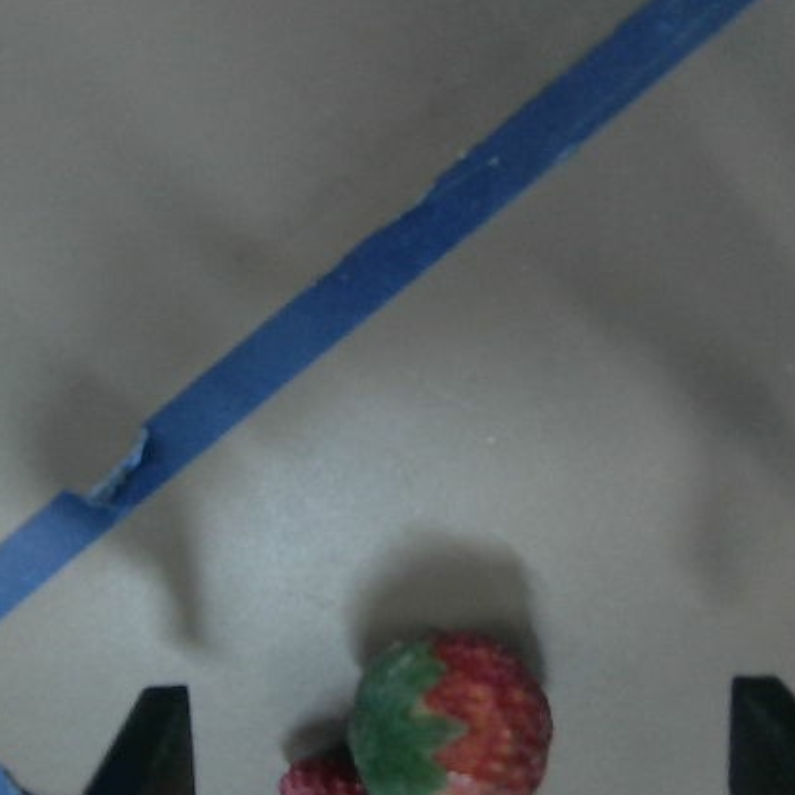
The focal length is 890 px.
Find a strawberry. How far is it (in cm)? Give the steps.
Pixel: (450, 717)
Endpoints: (349, 734), (551, 734)
Span in pixels = 551 − 349 = 202 px
Physical span ≈ 3.3 cm
Distance = focal length × physical span / span in pixels = 890 × 3.3 / 202 = 14.5 cm
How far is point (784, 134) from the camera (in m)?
0.132
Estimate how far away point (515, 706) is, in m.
0.139
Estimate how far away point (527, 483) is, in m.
0.149
